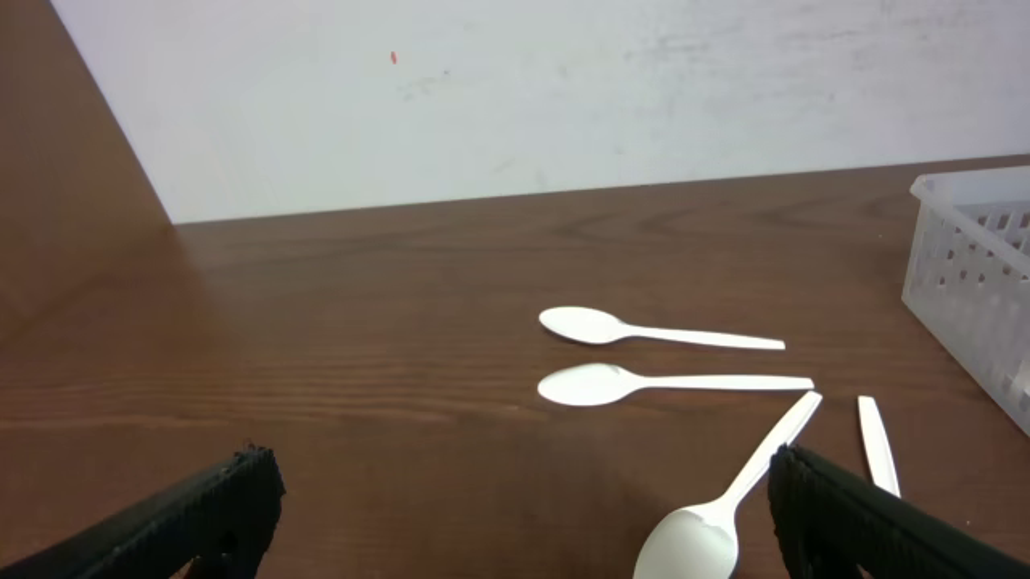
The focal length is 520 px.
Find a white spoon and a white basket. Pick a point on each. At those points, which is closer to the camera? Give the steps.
White spoon: at (591, 385), depth ~ 34.2 cm
White basket: at (968, 280), depth ~ 29.7 cm
Comparison: 29.7 < 34.2
Closer to the camera: white basket
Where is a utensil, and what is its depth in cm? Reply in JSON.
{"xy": [692, 549], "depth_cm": 24.1}
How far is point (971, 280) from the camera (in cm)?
29.3
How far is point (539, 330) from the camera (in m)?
0.397
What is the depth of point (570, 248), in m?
0.495
